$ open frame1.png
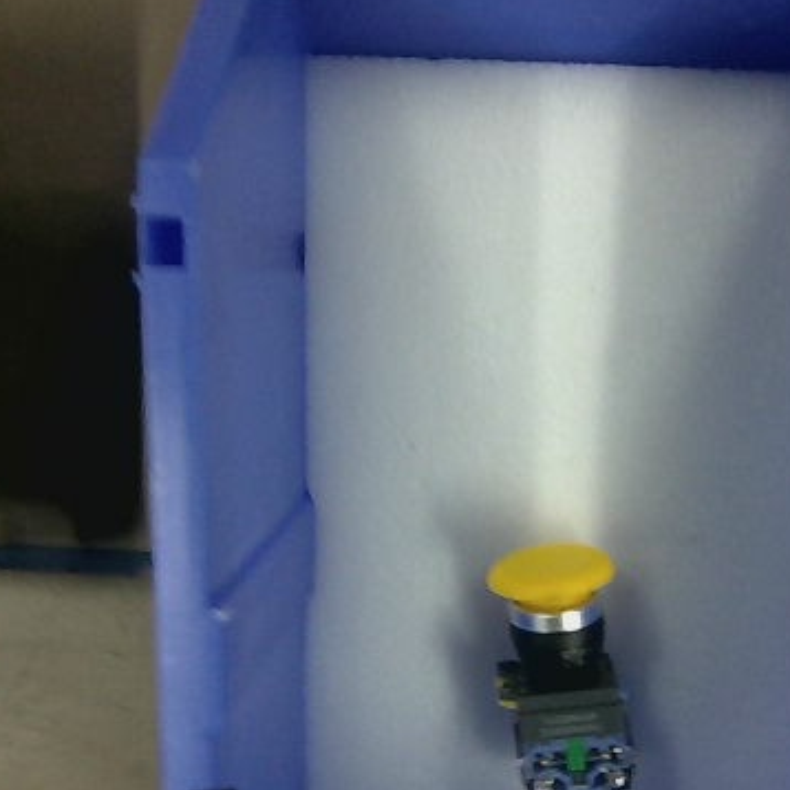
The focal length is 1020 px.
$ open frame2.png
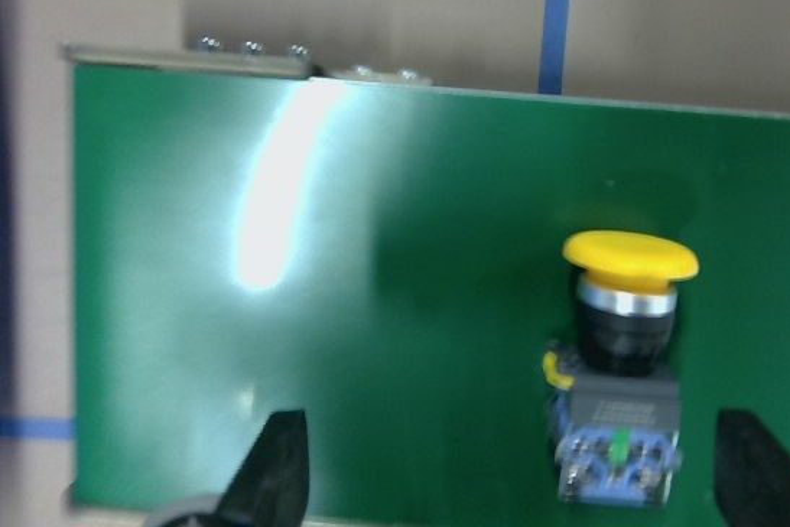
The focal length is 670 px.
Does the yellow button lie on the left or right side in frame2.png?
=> right
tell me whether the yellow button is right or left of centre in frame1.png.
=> right
